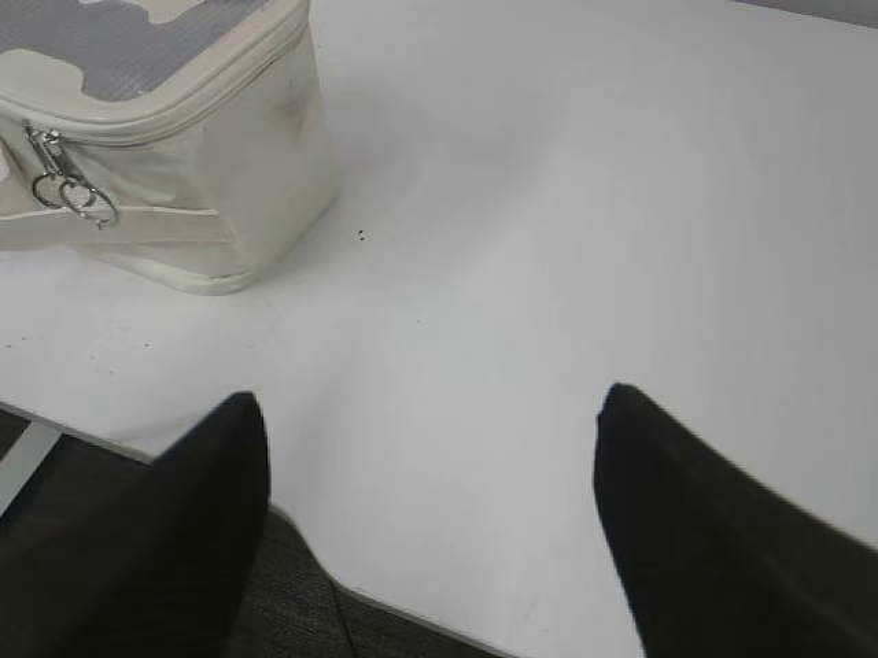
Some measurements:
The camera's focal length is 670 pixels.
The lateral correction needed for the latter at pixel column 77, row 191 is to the left.
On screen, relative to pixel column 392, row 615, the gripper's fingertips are higher.
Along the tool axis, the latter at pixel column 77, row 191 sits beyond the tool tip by 26.9 centimeters.
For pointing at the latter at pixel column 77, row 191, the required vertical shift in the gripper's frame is down.
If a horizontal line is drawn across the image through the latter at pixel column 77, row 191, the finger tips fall below it.
